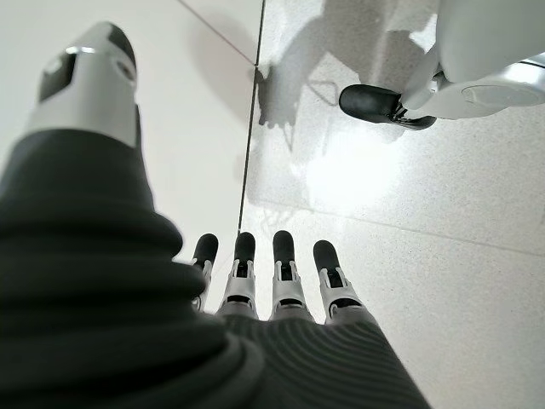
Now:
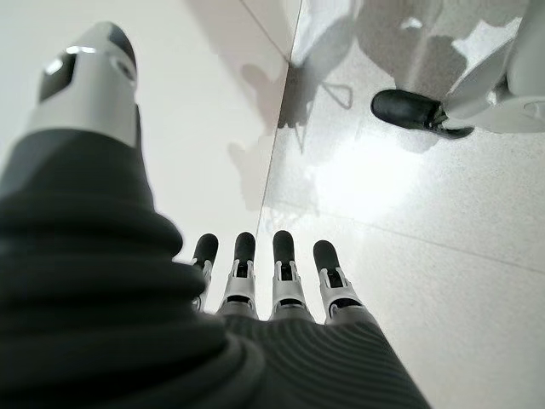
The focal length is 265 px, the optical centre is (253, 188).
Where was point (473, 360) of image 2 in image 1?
[455, 338]
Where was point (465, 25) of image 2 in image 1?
[420, 19]
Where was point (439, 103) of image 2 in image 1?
[400, 95]
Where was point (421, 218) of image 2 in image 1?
[394, 206]
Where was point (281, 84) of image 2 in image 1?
[249, 87]
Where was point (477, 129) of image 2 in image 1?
[437, 117]
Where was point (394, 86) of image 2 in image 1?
[359, 81]
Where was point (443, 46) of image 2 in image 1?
[402, 41]
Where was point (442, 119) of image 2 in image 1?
[402, 111]
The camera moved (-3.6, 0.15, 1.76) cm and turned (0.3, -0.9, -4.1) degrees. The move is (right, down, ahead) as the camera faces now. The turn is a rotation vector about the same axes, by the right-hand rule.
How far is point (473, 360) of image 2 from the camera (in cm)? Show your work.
Same point in image 1: (455, 338)
Lens distortion: too large to triangulate
Depth ≈ 57.8 cm
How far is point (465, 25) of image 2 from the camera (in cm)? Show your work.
Same point in image 1: (420, 19)
Lens distortion: too large to triangulate
Depth ≈ 49.3 cm
